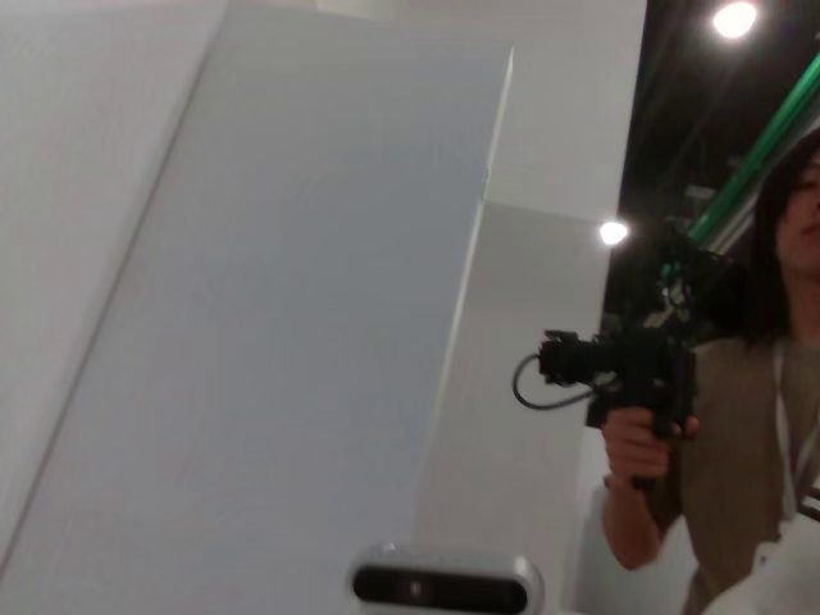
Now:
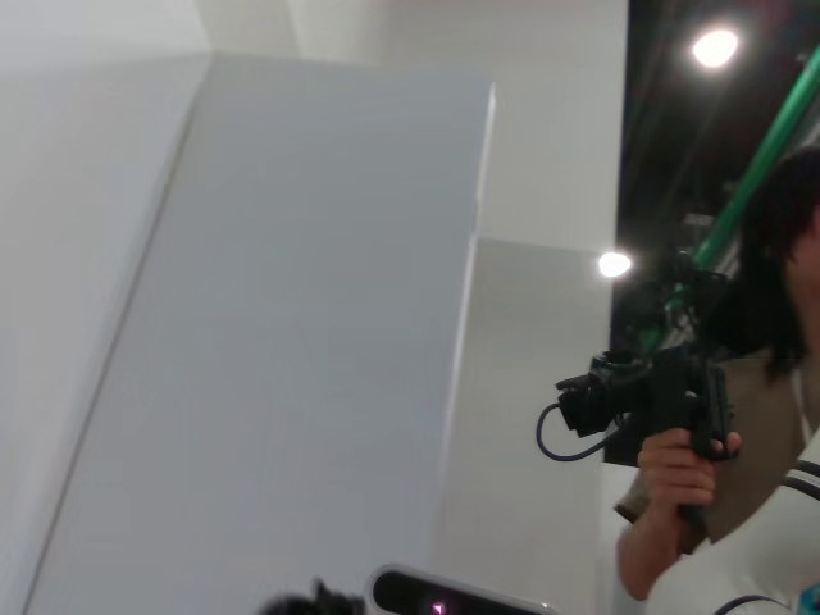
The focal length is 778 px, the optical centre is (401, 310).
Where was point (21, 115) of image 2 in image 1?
[35, 57]
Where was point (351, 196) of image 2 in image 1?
[361, 157]
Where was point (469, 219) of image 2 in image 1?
[478, 188]
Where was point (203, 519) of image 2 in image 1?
[197, 469]
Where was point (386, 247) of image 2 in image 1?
[393, 212]
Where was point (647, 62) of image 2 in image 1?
[664, 27]
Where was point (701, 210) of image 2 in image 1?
[703, 183]
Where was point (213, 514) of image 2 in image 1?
[208, 465]
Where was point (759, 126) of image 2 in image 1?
[770, 101]
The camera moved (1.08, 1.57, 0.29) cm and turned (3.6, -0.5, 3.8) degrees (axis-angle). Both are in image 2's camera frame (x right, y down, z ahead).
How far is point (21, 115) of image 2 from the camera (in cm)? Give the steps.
In image 1: (35, 57)
Lens distortion: small
Corrected for the turn = (35, 57) rotated by (-3.6, 0.5, -3.8) degrees = (35, 135)
Parallax in y = 135 - 115 = 20 px
Pixels from centre = 135 - 310 = -175 px
Depth = (focal length * move down - pixels from centre * move ahead) / parallax = (778 * 1.57 - (-175) * 0.29) / 20 = (1221.46 - (-50.75)) / 20 = 1272.21 / 20 = 63.6 cm
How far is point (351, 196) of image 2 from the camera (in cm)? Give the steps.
In image 1: (361, 157)
Lens distortion: small
Corrected for the turn = (361, 157) rotated by (-3.6, 0.5, -3.8) degrees = (360, 210)
Parallax in y = 210 - 196 = 14 px
Pixels from centre = 210 - 310 = -100 px
Depth = (focal length * move down - pixels from centre * move ahead) / parallax = (778 * 1.57 - (-100) * 0.29) / 14 = (1221.46 - (-29)) / 14 = 1250.46 / 14 = 89.3 cm
